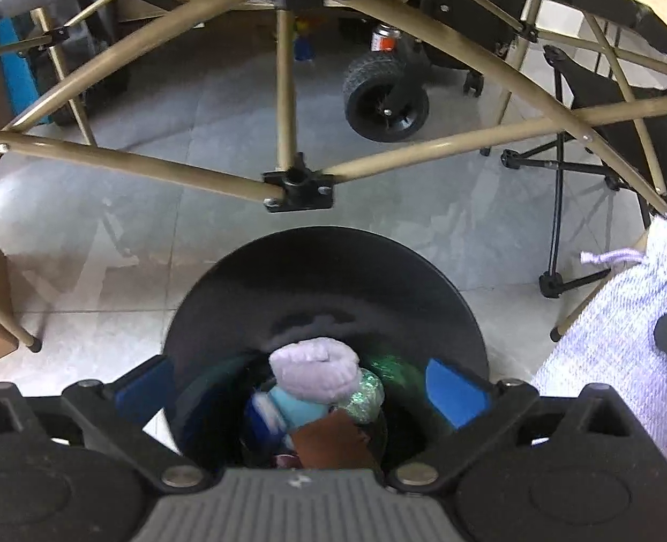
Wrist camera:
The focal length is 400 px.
Now find how far the spot at pixel <437, 106> is from the spot at pixel <354, 273>. (in cm) Roughly is fine.
71
quick check: the spot at pixel <552, 38> or the spot at pixel <437, 106> closer to cam?
spot at pixel <552, 38>
How far is the spot at pixel <562, 134> located from the spot at pixel <642, 299>? (in cm) Roughly is fine.
55
how far is the spot at pixel <552, 38> from the spot at pixel <453, 191> in real life
(in cm) Roughly is fine.
34
Which one is closer up, the spot at pixel <562, 134> or the spot at pixel <167, 88>?
spot at pixel <562, 134>
